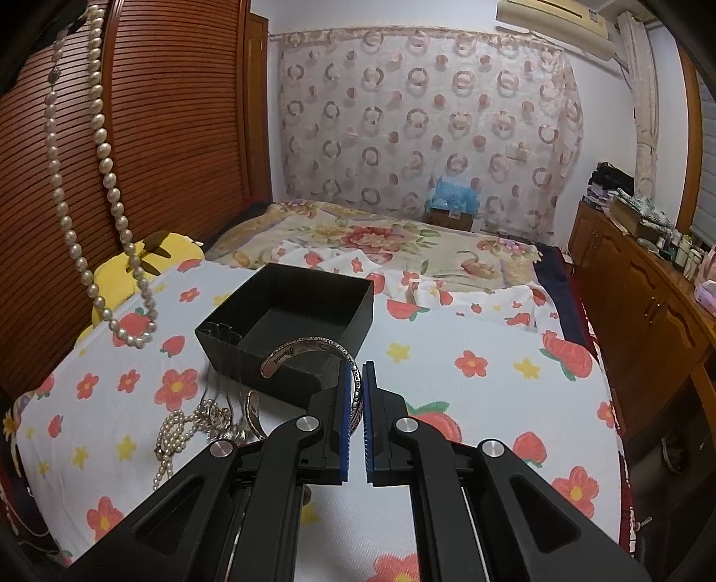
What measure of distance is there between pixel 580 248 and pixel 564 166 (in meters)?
0.597

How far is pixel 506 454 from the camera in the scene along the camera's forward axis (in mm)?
61

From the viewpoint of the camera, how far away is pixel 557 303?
30.43 inches

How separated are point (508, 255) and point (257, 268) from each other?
3.410ft

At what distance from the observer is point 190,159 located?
84.9 cm

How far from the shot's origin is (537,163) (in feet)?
4.679

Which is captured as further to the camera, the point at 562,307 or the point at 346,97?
the point at 346,97

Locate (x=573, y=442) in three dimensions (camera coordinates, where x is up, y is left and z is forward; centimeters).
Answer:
(-12.9, -20.1, 17.0)

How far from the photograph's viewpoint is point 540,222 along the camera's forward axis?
1.626 metres

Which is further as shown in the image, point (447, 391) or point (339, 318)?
point (339, 318)

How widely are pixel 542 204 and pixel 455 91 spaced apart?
100.6cm

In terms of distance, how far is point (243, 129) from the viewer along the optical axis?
1.056 meters

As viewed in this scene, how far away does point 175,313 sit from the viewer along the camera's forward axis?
32.5 cm

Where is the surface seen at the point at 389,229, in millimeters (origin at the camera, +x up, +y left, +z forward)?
(338, -151, 1246)

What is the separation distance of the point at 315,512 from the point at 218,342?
0.153 meters

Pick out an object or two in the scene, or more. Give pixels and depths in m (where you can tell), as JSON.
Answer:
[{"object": "silver engraved bangle", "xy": [309, 347]}, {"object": "open black box", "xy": [291, 314], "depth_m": 0.321}, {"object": "wooden slatted wardrobe", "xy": [157, 134], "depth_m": 0.652}]

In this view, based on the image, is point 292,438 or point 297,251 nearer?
point 292,438

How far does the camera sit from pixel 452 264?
3.336 ft
